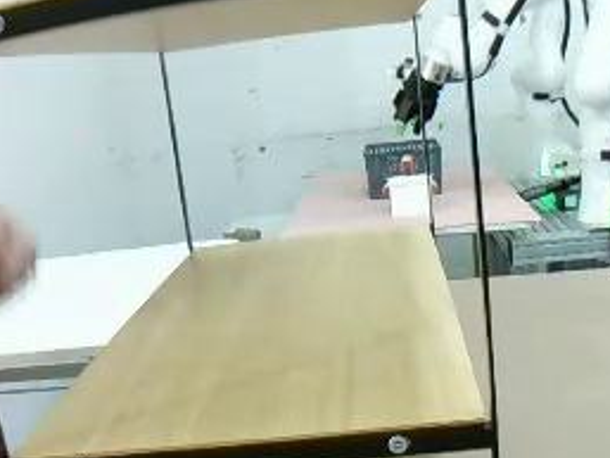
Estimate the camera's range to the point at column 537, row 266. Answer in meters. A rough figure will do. 2.07 meters
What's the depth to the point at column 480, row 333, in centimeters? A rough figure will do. 91 centimeters
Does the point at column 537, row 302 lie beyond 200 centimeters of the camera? No
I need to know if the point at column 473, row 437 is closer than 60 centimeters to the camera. Yes
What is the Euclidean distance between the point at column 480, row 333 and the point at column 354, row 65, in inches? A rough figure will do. 111 inches
